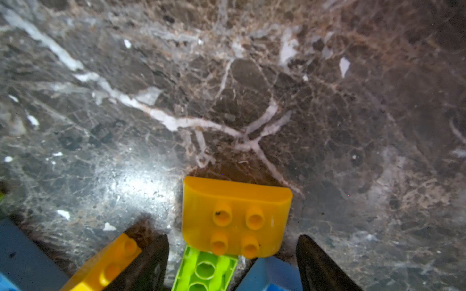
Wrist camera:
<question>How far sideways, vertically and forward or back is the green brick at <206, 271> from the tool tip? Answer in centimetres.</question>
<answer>Left by 1.5 cm, down by 2.2 cm, back by 0.1 cm.</answer>
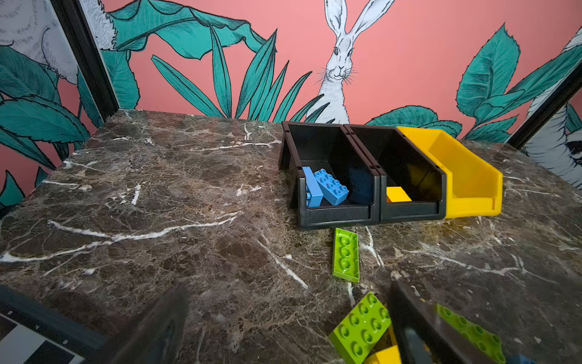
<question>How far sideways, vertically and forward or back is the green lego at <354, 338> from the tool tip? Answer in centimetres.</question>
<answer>Right by 6.9 cm, down by 13.1 cm, forward by 4.8 cm.</answer>
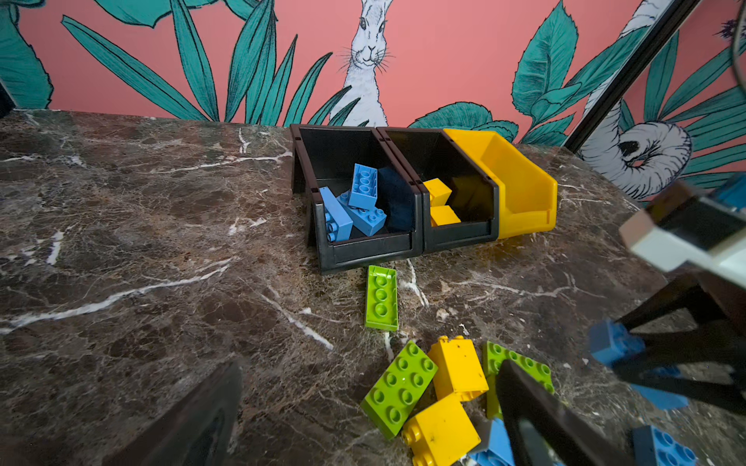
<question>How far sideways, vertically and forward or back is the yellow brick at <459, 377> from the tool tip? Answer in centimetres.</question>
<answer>Right by 7.8 cm, down by 11.1 cm, forward by 7.5 cm.</answer>
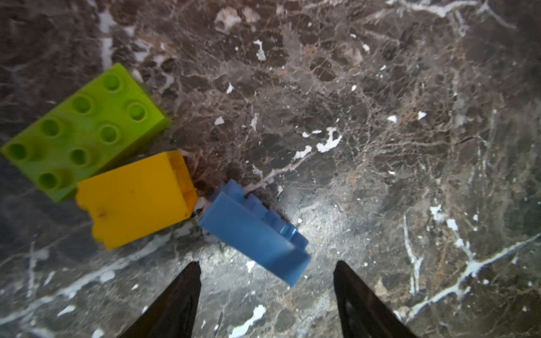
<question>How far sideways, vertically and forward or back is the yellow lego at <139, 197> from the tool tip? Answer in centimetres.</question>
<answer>Left by 5.6 cm, up by 3.5 cm, forward by 1.1 cm.</answer>
